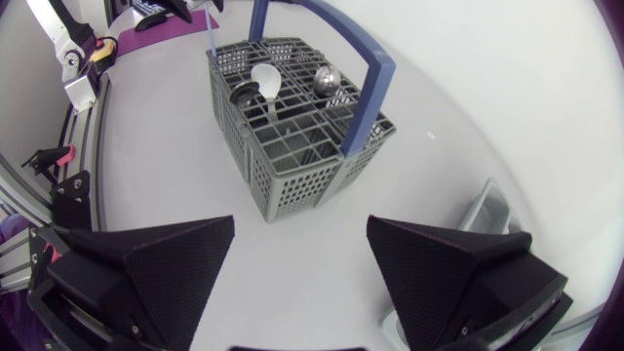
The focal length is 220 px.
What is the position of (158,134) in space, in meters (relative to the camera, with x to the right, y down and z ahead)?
(-0.233, -0.049, 0.300)

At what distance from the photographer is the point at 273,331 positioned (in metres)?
0.19

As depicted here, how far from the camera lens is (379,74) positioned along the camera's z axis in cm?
13.1

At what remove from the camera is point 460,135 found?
0.48m

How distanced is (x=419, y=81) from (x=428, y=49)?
5.55 inches

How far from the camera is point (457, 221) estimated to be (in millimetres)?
318

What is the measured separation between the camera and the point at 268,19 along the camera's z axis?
63.5 centimetres

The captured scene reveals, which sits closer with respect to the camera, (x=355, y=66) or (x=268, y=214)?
(x=268, y=214)

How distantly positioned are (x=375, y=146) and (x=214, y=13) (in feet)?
2.54

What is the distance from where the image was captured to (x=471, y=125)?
0.53 metres

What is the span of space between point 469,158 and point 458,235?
20.60 inches

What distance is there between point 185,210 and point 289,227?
0.13 meters

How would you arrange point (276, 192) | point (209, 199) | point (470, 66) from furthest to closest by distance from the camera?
1. point (470, 66)
2. point (209, 199)
3. point (276, 192)

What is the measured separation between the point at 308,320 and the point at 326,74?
0.884 feet

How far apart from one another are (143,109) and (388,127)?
0.40 metres

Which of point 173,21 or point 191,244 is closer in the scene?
point 191,244

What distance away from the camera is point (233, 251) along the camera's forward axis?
234 millimetres

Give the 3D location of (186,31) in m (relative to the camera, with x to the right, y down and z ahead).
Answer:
(-0.348, -0.396, 0.509)

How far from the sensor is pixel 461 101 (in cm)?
55.8

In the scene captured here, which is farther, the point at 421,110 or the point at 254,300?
the point at 421,110

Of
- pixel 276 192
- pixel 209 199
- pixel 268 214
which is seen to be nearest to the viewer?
pixel 276 192

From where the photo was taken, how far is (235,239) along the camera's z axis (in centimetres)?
24.2

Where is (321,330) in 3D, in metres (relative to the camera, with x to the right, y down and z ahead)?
(0.020, 0.187, 0.199)
